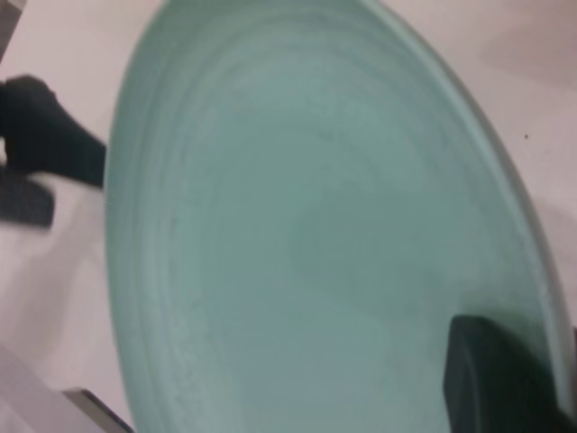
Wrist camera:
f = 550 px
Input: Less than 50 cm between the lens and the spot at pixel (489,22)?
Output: yes
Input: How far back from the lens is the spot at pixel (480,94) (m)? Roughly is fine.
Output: 0.35 m
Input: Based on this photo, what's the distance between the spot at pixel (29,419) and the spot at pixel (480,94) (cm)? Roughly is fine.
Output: 49 cm
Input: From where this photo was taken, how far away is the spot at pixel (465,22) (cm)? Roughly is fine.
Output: 37 cm
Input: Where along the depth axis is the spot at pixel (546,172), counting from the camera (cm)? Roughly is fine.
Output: 32 cm
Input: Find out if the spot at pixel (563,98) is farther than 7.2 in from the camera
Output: yes
